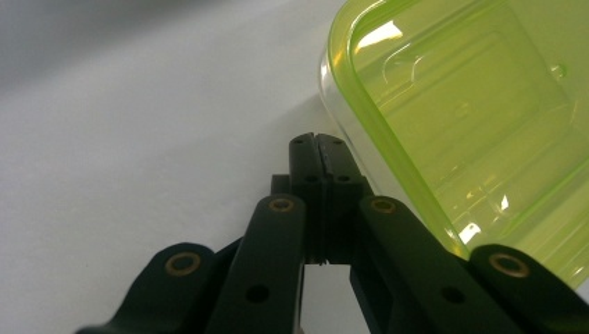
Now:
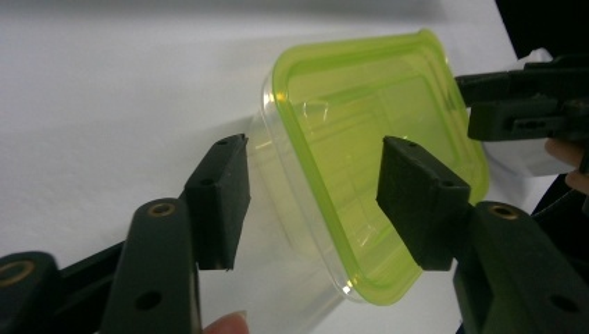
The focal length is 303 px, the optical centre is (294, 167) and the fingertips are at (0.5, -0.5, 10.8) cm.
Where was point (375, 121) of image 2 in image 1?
[505, 42]
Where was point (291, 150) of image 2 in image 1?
[361, 131]
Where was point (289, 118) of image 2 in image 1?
[354, 92]
